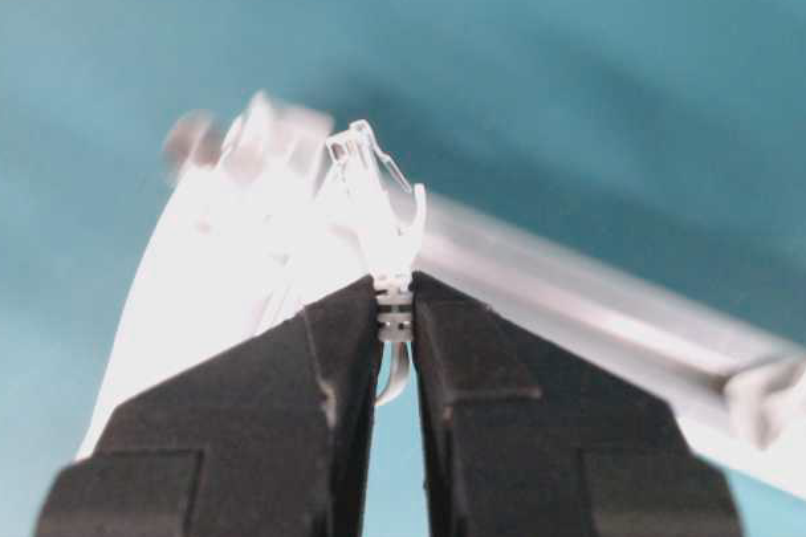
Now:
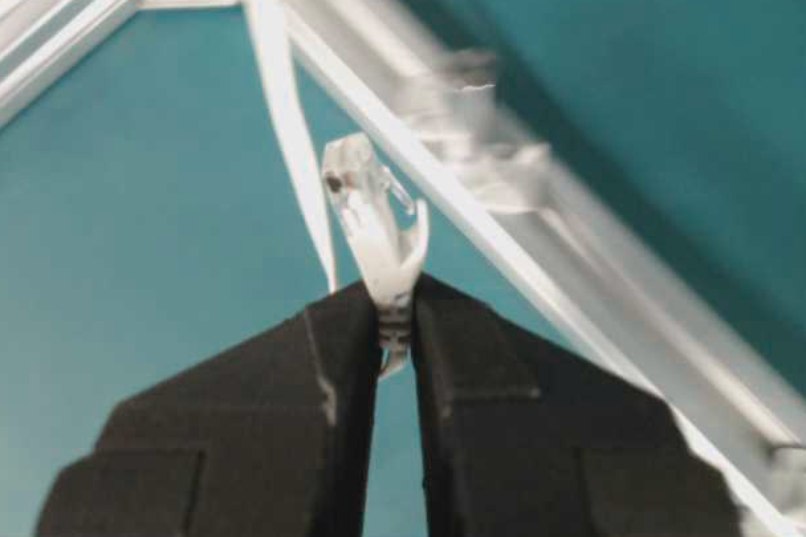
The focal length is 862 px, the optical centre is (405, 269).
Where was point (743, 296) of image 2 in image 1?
out of view
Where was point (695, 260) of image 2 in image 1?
out of view
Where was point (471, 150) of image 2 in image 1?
out of view
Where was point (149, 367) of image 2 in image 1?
out of view
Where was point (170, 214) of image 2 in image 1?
out of view
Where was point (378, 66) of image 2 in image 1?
[683, 375]
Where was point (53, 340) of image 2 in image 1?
out of view
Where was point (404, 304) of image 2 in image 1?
moved
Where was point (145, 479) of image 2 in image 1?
on the gripper
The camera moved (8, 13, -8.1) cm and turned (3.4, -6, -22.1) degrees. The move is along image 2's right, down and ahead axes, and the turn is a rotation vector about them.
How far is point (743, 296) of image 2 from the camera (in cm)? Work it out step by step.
Match in image 1: out of view, so can't triangulate
Estimated depth: about 27.6 cm
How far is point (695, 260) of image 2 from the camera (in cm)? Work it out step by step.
Match in image 1: out of view, so can't triangulate
Estimated depth: about 28.0 cm
